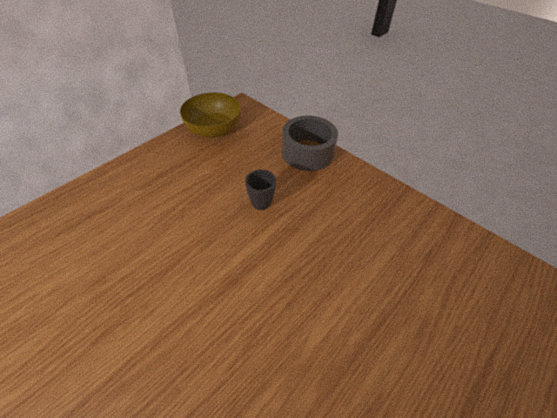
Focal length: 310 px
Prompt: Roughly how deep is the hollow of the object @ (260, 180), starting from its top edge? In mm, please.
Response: 46

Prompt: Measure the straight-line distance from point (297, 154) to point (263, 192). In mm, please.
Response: 117

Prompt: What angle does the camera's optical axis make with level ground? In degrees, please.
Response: 51

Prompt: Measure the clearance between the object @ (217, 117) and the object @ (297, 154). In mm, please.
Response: 93

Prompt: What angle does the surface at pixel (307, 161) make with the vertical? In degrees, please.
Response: 0

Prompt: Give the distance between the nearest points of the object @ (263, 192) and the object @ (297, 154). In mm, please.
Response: 76

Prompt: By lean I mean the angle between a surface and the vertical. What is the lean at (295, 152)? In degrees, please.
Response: 0

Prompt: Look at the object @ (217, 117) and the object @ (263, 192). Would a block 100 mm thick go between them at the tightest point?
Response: Yes.

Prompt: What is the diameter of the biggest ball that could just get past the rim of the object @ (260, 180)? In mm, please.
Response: 40

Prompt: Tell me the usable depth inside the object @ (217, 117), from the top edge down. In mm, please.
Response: 37

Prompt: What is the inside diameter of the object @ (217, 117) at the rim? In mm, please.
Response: 112

